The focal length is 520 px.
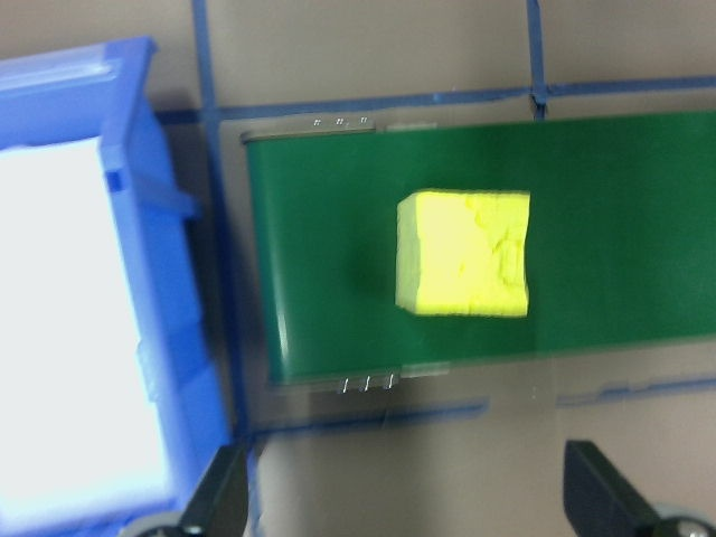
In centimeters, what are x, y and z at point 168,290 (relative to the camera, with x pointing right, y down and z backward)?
(-10.8, 1.2, -28.7)

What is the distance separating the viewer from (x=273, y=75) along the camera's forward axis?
1.240 ft

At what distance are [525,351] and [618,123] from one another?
0.153m

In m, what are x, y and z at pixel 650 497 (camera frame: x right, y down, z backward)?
(0.224, 0.178, -0.401)

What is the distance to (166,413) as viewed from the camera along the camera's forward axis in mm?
245

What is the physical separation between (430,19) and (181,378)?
0.304m

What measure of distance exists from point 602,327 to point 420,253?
0.136 m

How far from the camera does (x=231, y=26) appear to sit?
37.6cm

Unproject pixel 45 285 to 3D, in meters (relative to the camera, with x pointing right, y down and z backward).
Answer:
(-0.209, 0.011, -0.341)

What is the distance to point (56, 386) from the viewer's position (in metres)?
0.342

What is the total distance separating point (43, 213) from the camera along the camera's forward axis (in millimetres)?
341

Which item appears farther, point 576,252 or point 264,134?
point 264,134

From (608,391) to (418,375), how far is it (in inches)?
5.77

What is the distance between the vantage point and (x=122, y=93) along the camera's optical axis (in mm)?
276

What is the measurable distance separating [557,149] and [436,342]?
141mm

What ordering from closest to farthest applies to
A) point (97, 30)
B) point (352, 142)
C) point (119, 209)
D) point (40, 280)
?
point (119, 209), point (352, 142), point (40, 280), point (97, 30)

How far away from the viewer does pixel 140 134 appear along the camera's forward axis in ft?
0.935

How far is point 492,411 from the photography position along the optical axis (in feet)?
1.285

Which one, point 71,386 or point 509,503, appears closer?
point 71,386

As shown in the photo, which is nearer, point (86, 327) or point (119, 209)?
point (119, 209)

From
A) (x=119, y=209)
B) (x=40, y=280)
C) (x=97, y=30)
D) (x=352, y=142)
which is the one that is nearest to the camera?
(x=119, y=209)

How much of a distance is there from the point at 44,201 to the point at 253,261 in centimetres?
14.1

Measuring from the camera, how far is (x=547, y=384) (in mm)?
393
